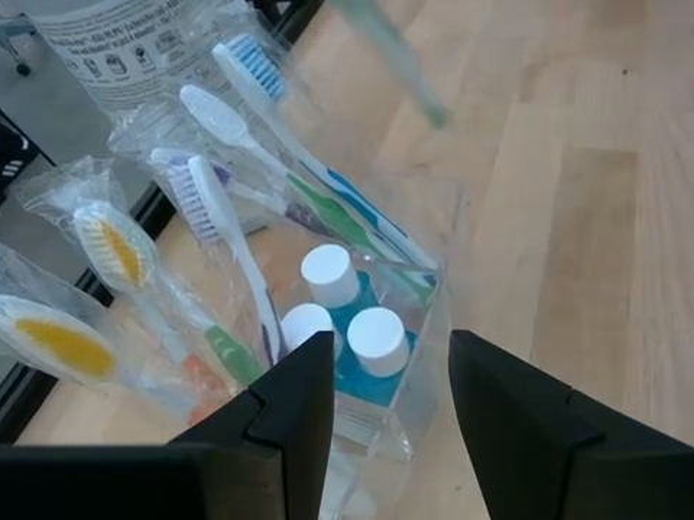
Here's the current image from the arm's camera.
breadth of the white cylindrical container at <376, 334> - 2.2 centimetres
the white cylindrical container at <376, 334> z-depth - 18.1 centimetres
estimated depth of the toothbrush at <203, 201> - 16.5 centimetres
